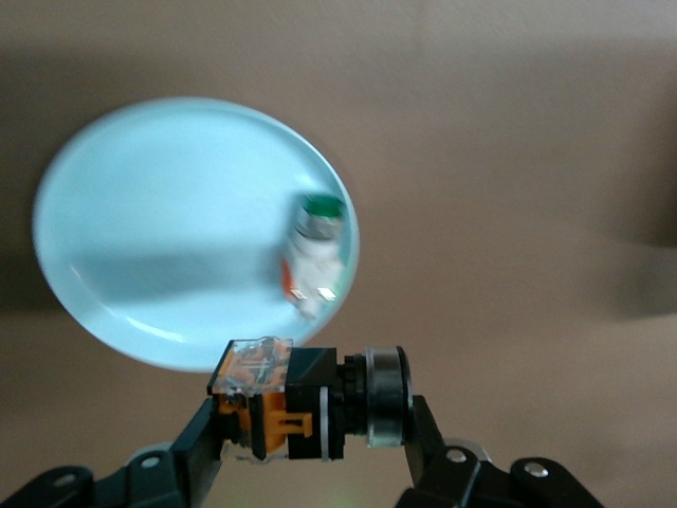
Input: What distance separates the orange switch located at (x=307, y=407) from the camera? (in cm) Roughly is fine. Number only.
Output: 13
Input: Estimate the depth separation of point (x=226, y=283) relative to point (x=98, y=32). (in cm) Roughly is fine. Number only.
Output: 8
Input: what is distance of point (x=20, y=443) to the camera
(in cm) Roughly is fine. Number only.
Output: 31
